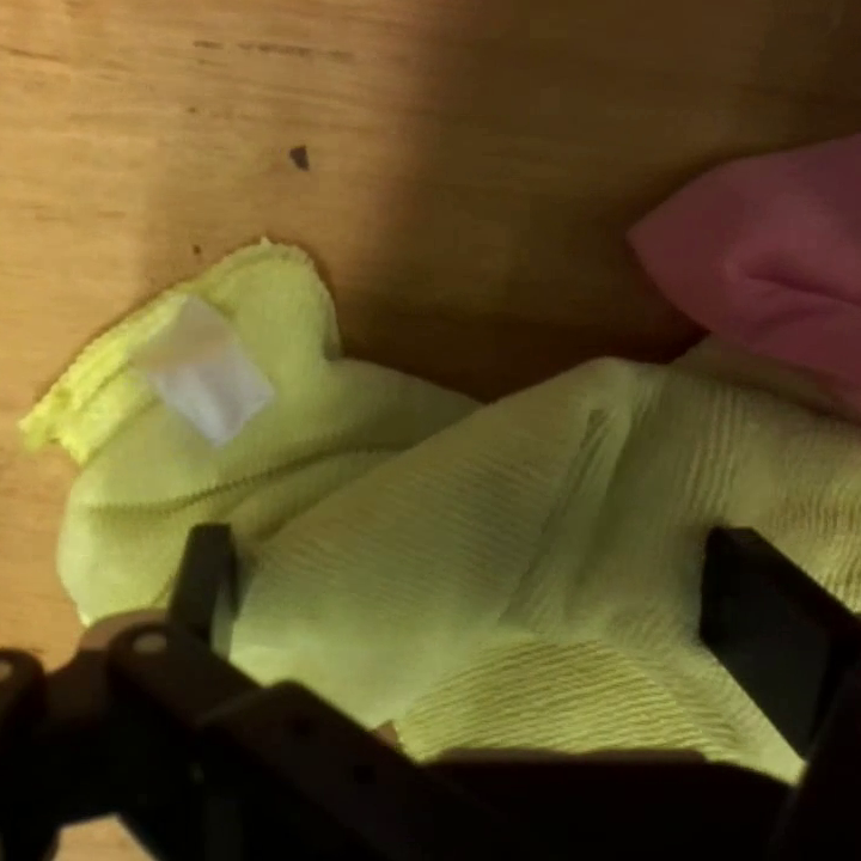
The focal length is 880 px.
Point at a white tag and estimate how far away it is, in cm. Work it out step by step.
Pixel: (196, 366)
Edges: (162, 329), (252, 415)
Size in pixels = √((252 - 162)² + (415 - 329)²) = 124 px
Real size ≈ 2.5 cm
Depth = focal length × real size / size in pixels = 880 × 2.5 / 124 = 17.7 cm
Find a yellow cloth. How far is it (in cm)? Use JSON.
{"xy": [472, 536], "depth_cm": 15.8}
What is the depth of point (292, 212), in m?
0.168
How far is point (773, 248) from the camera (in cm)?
15.7
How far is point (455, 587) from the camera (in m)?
0.159
